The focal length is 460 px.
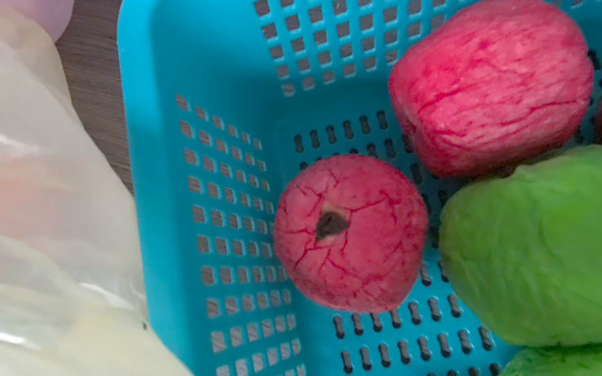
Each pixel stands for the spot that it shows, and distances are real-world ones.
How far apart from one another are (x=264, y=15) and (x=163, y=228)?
0.09 meters

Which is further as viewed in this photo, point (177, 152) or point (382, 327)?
point (382, 327)

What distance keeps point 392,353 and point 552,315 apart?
80 mm

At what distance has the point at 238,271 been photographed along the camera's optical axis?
0.608ft

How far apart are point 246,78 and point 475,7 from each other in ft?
0.32

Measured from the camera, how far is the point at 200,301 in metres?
0.15

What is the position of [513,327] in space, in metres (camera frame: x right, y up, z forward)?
(0.073, -0.046, 0.176)

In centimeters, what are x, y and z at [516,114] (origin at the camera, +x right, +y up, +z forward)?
(7.7, 2.5, 17.9)

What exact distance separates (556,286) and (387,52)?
0.12 m

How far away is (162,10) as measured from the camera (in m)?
0.16

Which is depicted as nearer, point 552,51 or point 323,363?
point 552,51

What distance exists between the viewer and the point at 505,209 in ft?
0.56

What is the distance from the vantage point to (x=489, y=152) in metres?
0.19

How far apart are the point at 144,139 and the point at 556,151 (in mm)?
153

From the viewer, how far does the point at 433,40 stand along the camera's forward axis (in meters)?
0.19

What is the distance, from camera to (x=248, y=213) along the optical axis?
0.21 metres

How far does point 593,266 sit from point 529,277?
0.02 meters

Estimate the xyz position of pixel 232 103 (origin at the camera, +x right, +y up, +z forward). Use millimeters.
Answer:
(-34, 37, 214)

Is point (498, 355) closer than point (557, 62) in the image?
No

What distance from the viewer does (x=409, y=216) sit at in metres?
0.19

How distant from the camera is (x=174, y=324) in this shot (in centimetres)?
14.1
